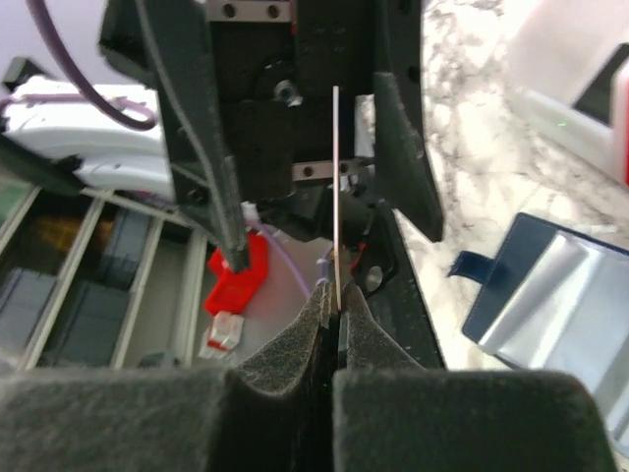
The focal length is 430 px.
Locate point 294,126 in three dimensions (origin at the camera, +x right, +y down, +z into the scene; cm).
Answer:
(-1.0, -5.5, 21.7)

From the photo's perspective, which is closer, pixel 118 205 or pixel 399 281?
pixel 399 281

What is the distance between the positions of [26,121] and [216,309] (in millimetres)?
540

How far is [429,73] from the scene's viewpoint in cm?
52.3

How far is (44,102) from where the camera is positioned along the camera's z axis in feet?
1.325

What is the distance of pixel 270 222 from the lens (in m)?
0.484

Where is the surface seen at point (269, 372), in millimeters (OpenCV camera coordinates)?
(-8, 24, 75)

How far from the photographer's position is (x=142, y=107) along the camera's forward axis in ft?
1.205

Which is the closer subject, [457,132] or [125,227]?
[457,132]

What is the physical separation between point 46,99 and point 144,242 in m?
2.266

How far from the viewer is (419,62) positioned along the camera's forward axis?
19.6 centimetres

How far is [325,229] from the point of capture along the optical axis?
19.66 inches

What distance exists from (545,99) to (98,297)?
234.5 centimetres

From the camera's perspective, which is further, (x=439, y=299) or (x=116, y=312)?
(x=116, y=312)

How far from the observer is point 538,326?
10.53 inches

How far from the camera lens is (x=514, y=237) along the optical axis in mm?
300

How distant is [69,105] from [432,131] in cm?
35.9
